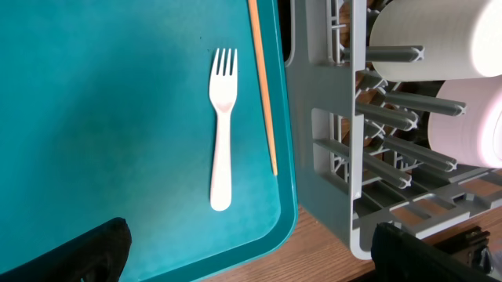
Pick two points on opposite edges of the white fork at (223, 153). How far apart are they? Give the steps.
True size: about 16.0 cm
Endpoints: (223, 49), (223, 210)
Apparent size = 210 - 49 = 161 px
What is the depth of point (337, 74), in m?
0.174
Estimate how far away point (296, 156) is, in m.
0.260
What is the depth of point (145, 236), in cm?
25.6
